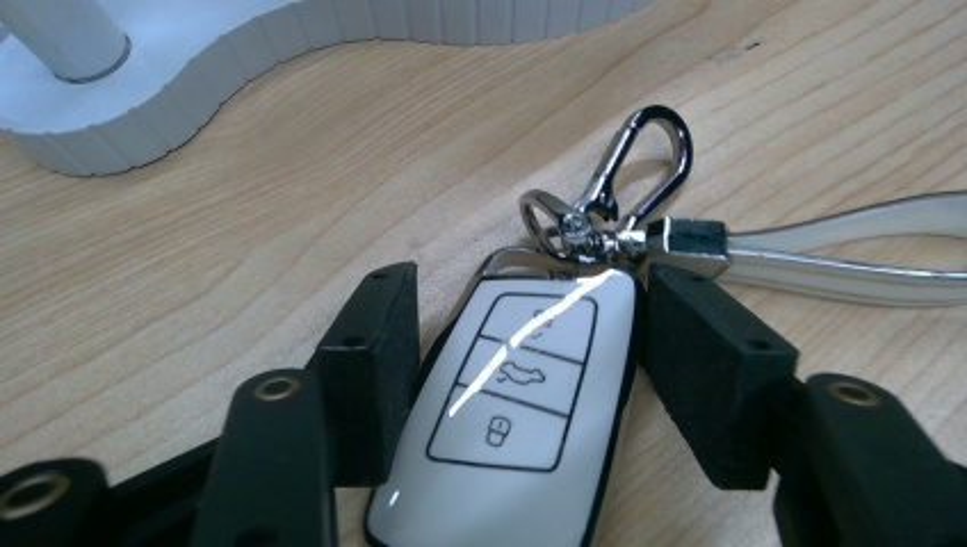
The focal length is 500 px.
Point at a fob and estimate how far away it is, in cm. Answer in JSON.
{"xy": [498, 477], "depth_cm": 7.5}
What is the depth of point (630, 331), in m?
0.09
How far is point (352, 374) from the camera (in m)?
0.07
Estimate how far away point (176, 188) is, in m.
0.13
